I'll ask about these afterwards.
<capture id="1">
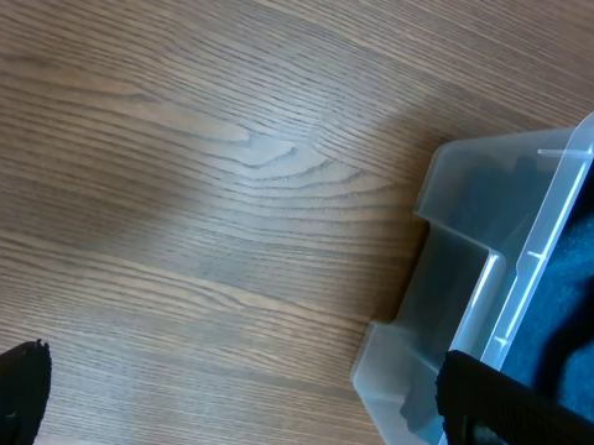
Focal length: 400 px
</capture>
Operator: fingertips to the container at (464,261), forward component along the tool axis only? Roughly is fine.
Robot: 0.18 meters
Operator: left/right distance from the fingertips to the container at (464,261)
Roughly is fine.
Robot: right by 0.16 meters
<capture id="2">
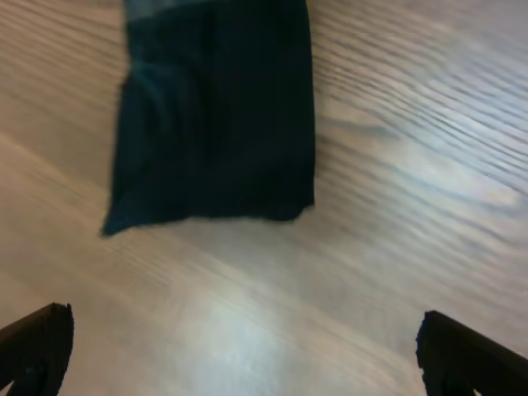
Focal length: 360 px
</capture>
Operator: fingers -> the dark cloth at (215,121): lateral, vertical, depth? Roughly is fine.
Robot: left by 0.02 meters, up by 0.02 meters and forward by 0.13 meters
